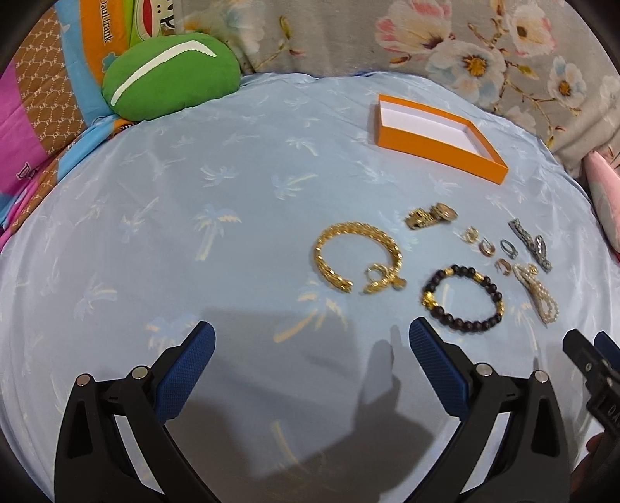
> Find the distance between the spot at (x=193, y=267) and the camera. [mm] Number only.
150
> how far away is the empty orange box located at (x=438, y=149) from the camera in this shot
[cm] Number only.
26.3
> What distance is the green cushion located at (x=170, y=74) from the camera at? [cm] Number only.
34.8
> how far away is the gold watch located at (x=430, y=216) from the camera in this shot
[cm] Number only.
19.5
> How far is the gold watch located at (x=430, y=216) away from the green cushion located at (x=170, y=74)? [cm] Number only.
57.3
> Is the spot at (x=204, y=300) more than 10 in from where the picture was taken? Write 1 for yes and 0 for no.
0
